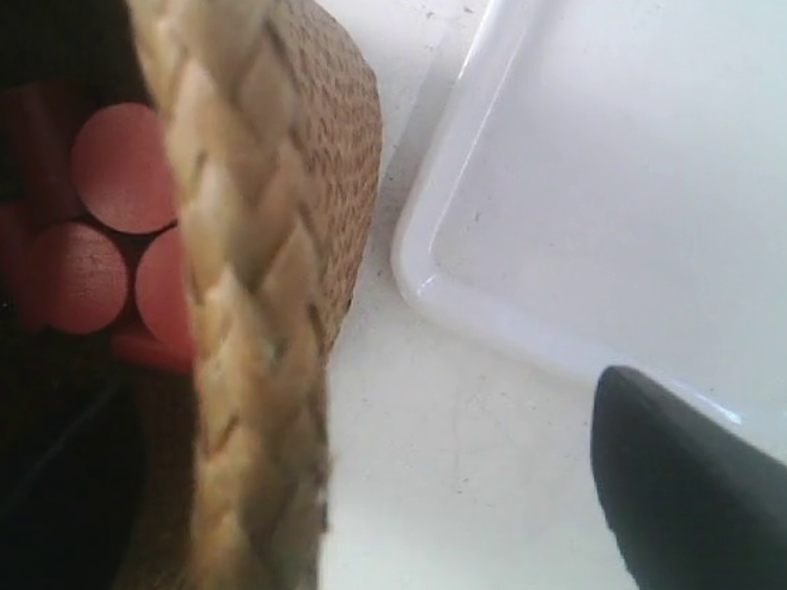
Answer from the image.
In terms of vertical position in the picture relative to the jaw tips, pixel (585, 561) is further down.
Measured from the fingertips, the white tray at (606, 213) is 21 cm away.
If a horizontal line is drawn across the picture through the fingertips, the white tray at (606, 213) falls above it.
